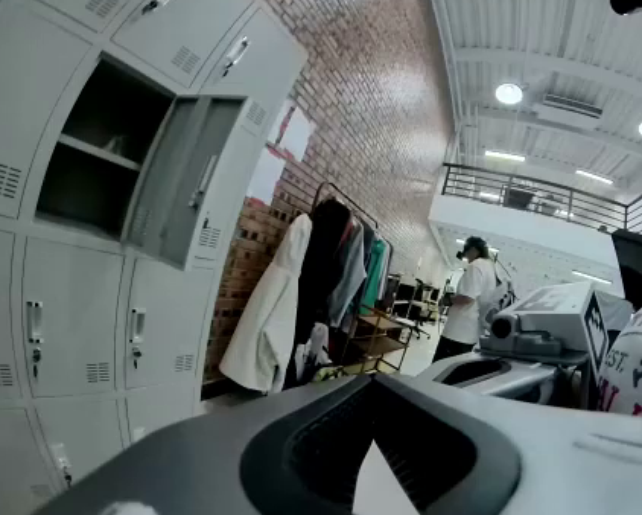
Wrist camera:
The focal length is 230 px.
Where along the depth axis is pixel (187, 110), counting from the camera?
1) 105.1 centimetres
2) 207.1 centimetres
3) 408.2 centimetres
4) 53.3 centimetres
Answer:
4
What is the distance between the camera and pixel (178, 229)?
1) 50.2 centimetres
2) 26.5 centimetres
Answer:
1
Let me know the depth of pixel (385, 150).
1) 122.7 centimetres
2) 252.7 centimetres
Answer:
2
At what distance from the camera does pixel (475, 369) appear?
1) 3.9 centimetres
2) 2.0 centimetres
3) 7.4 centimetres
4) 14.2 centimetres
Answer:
4
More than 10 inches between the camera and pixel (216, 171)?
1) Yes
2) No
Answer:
1
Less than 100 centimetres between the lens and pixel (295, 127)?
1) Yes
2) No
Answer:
2
